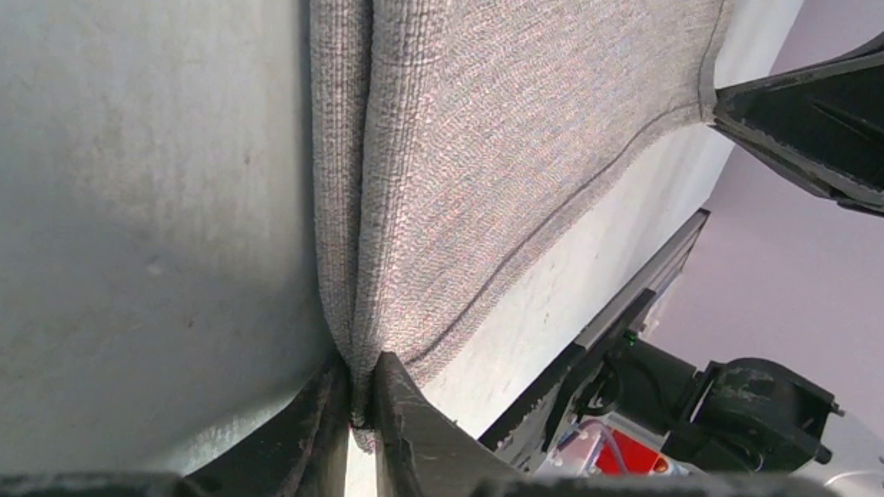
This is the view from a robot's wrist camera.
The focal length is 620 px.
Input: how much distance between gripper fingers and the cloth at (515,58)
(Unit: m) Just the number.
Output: 0.083
